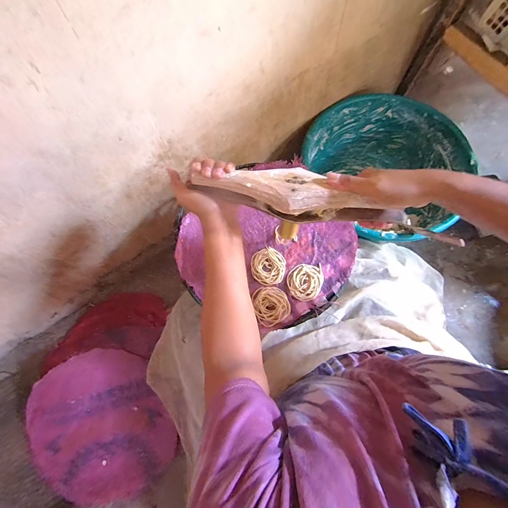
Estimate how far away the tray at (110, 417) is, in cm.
68.1
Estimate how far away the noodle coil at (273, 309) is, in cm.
50.7
